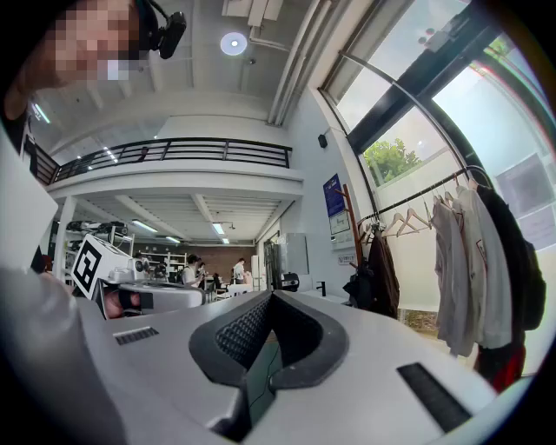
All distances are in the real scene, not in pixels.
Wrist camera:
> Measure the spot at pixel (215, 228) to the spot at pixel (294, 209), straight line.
2.30 metres
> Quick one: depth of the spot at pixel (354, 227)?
0.79 metres
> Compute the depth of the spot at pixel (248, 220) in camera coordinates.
3.91 metres
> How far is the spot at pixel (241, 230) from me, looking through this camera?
4.66 metres
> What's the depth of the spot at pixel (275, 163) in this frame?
2.57 metres
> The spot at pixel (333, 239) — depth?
1.47 metres
